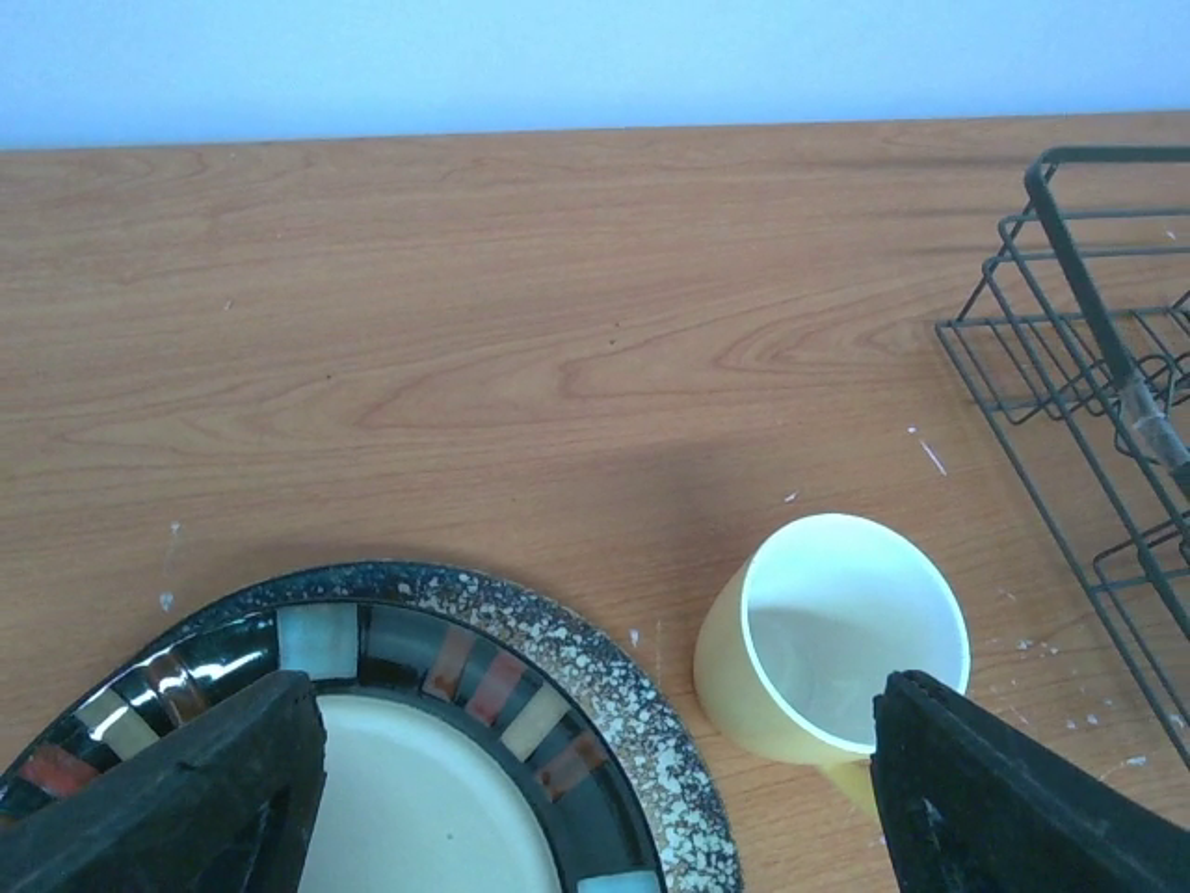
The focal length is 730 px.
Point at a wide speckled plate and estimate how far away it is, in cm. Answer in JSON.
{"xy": [465, 646], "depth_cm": 25.7}
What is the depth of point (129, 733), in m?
0.24
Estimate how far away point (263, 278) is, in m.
0.40
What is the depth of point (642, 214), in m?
0.46
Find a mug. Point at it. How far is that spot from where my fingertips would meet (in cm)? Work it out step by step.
Where the fingertips would meet: at (599, 715), depth ≈ 9.5 cm
Mug: at (837, 605), depth ≈ 30.6 cm
Ahead = object depth - fingertip depth = 30.6 - 9.5 = 21.1 cm
Right of the fingertips ≈ 10.3 cm
Down from the fingertips ≈ 3.1 cm
Distance = sqrt(ahead^2 + right^2 + down^2) = sqrt(21.1^2 + 10.3^2 + 3.1^2) = 23.7 cm
